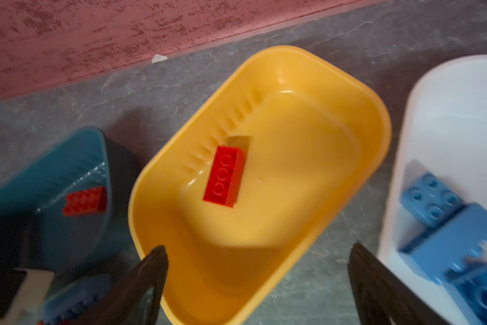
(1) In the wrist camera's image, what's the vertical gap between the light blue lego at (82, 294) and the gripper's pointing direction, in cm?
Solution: Around 16.4cm down, I think.
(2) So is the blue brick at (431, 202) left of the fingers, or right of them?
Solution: Confirmed: right.
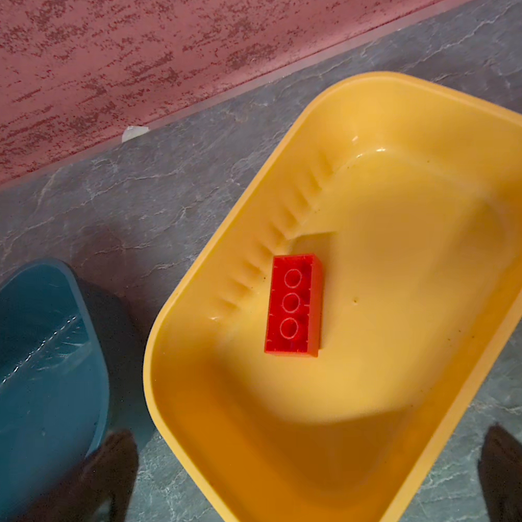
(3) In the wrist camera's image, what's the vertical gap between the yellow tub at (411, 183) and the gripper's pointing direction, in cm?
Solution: Around 1.3cm up, I think.
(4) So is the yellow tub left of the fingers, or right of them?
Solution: Confirmed: right.
